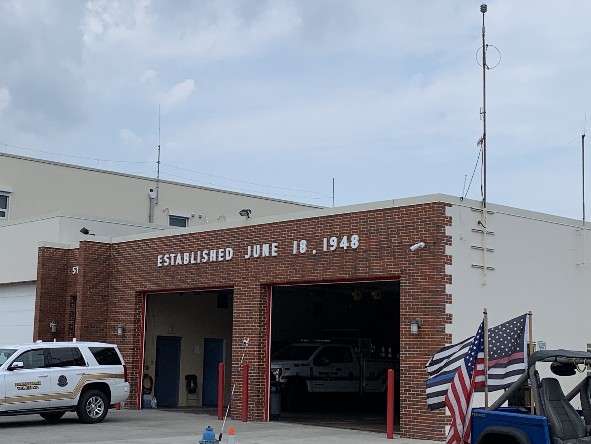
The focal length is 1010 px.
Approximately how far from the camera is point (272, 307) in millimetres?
25177

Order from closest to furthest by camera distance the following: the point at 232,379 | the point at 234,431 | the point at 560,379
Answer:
1. the point at 560,379
2. the point at 234,431
3. the point at 232,379

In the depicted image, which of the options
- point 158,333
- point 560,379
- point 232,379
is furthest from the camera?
point 158,333

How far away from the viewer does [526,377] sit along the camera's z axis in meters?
11.3

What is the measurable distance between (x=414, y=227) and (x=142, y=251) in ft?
33.7

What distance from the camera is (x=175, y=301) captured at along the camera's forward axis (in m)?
29.3

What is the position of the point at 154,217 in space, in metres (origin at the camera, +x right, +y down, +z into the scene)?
(-6.20, -0.20, 44.19)

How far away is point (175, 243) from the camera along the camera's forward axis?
89.3ft

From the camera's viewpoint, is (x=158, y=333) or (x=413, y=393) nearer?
(x=413, y=393)

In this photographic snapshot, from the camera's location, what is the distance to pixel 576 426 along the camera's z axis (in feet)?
35.5

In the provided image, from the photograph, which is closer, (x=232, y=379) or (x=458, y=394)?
(x=458, y=394)

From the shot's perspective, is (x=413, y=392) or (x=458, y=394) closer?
(x=458, y=394)

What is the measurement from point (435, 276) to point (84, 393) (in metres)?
8.23

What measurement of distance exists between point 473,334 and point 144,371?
36.2 ft

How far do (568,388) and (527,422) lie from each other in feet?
11.7

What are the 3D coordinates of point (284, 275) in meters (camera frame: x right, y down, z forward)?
(-0.28, 1.24, 23.64)

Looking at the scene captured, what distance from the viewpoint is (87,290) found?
29192mm

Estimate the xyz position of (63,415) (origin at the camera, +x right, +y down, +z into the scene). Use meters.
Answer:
(-5.63, 4.69, 24.22)

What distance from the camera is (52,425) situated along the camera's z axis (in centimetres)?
2180

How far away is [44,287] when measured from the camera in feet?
98.2

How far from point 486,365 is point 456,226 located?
6.08 meters

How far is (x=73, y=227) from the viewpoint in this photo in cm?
3082

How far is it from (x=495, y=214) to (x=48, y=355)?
10.1 m
